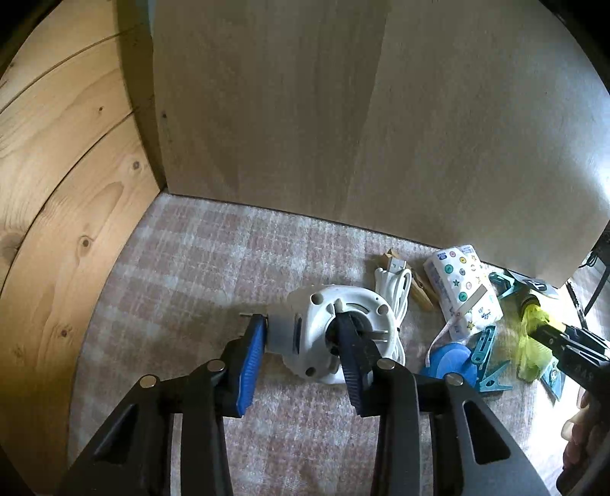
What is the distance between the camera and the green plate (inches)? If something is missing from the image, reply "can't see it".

can't see it

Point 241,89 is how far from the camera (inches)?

5 inches

